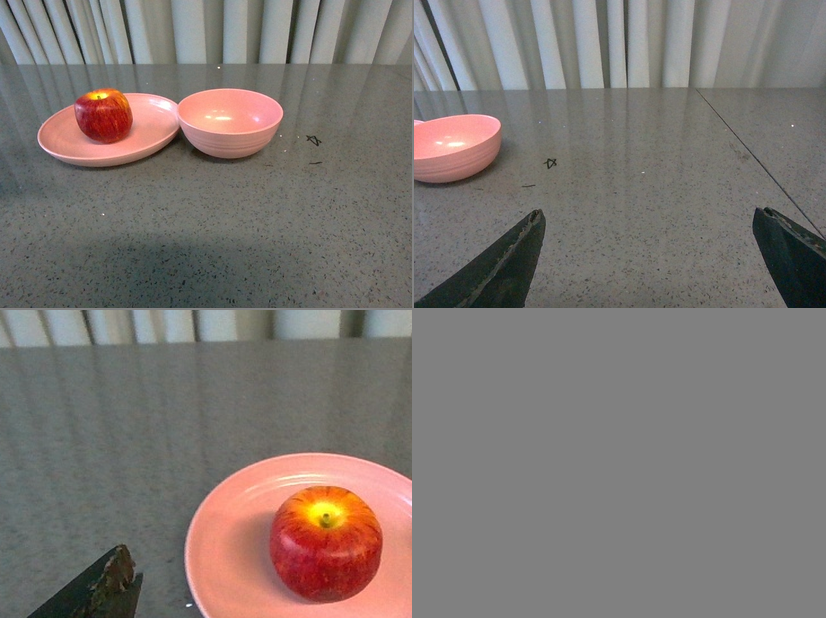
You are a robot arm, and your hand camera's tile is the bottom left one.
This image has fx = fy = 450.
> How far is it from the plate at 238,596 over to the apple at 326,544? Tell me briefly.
7.8 cm
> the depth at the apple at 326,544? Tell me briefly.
Depth: 25.8 cm.
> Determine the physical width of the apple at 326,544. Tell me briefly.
Maybe 6.7 cm.
